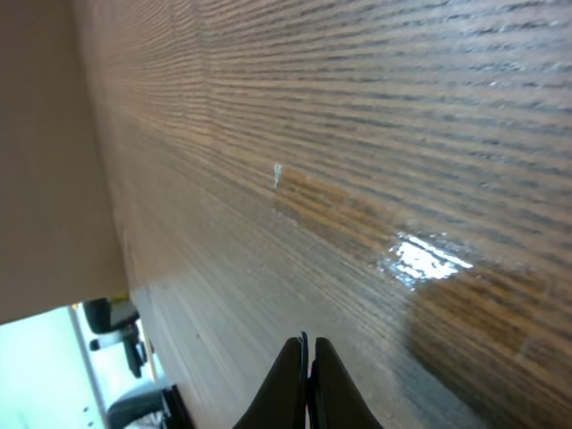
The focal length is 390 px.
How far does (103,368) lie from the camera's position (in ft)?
7.820

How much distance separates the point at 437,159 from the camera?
0.073m

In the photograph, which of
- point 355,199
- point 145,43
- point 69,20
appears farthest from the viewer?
point 69,20

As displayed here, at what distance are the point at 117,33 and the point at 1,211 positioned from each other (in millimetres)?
524

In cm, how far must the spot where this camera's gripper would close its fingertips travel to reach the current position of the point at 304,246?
3.9

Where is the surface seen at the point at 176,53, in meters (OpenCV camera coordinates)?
(-0.055, -0.082, 0.199)

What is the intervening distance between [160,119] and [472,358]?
0.238 m

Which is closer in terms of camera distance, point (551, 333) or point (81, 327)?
point (551, 333)

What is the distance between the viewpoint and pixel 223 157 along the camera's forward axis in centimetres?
17.2

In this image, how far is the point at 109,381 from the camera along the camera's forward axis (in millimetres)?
2416

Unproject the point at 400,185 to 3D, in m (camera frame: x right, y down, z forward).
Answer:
(0.025, -0.006, 0.083)

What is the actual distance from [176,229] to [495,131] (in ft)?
0.838

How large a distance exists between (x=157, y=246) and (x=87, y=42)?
320 mm

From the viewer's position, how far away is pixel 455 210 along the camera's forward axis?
0.234 ft

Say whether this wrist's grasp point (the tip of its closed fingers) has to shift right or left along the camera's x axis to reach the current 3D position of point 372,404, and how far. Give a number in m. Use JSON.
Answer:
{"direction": "right", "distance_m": 0.019}

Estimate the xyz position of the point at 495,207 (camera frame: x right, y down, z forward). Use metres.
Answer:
(0.036, -0.001, 0.064)

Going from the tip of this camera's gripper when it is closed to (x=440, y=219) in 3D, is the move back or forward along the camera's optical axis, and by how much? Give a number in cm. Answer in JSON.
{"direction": "back", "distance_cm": 2.0}

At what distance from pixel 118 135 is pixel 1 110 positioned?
1.119ft

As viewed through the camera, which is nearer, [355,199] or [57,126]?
[355,199]

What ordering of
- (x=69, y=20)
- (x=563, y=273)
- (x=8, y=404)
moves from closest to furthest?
(x=563, y=273)
(x=69, y=20)
(x=8, y=404)

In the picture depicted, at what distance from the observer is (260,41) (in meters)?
0.122

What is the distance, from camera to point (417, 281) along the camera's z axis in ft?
0.277

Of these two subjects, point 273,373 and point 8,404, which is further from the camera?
point 8,404

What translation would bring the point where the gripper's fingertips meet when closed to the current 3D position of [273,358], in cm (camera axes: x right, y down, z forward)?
(-1.1, 3.0, 7.9)

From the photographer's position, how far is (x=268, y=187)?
0.456 ft

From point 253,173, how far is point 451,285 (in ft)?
0.296

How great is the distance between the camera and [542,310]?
0.198ft
